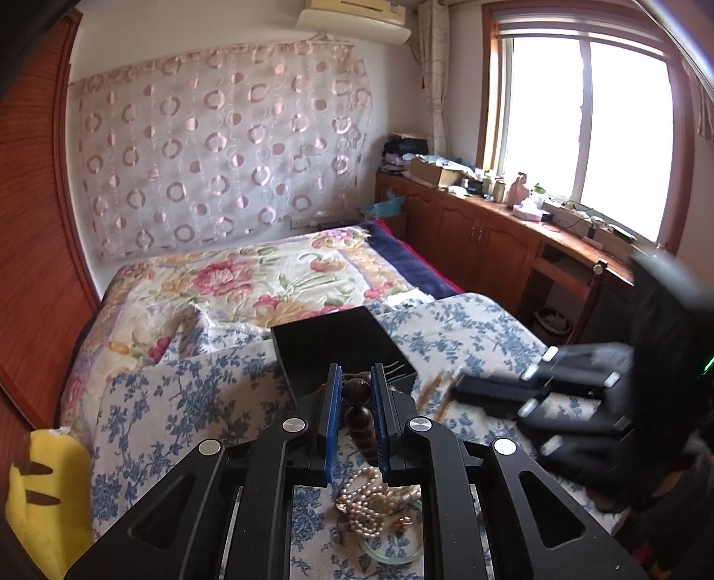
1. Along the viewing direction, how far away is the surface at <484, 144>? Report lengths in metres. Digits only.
1.575
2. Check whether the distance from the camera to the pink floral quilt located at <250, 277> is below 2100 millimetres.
yes
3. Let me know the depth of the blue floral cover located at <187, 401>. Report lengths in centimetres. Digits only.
27.6
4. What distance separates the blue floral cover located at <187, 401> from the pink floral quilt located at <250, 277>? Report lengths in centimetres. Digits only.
85.8
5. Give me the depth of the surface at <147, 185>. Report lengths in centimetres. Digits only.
136.1
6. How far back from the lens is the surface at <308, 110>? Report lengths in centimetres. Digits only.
161.7
